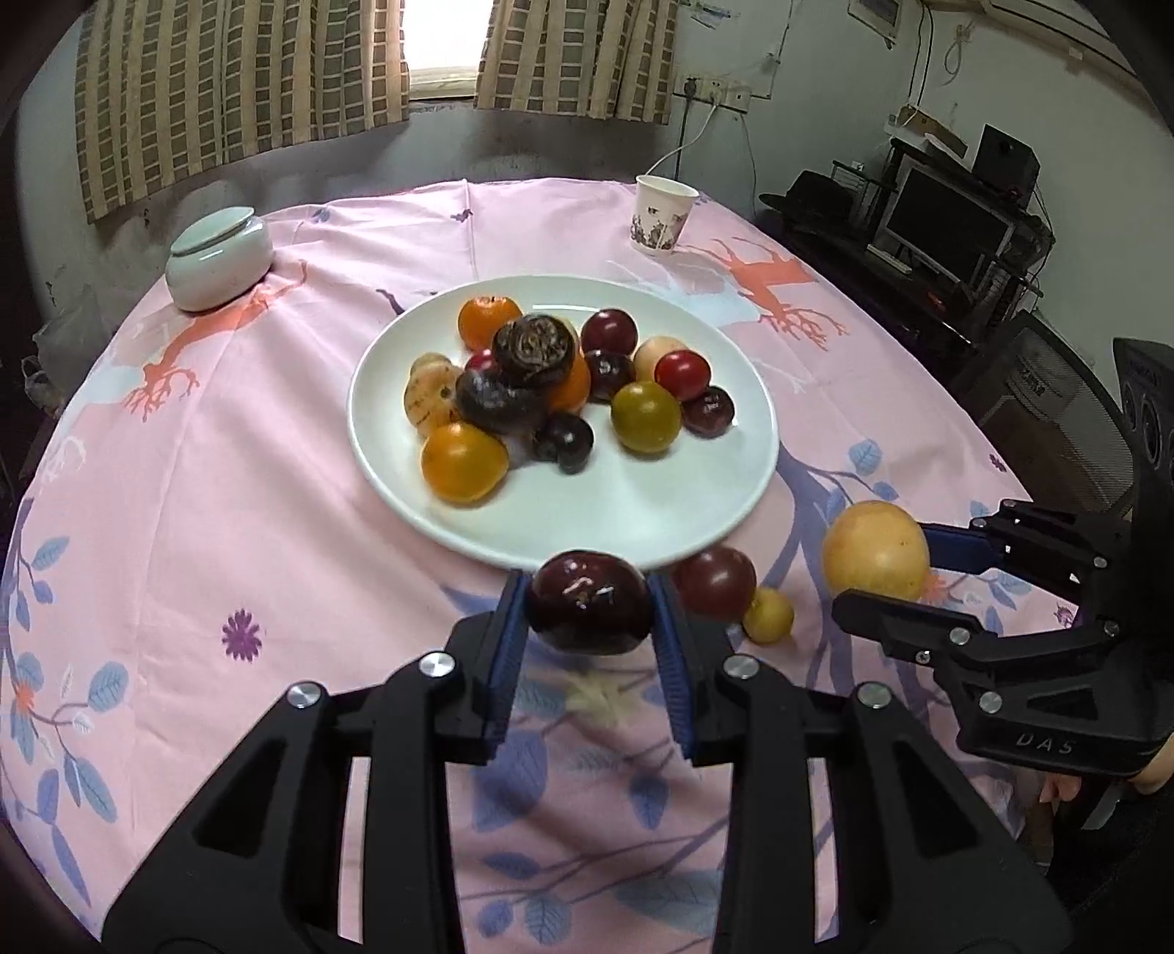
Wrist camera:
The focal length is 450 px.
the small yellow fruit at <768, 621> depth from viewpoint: 19 cm.
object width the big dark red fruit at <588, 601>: 3 cm.
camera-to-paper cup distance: 41 cm.
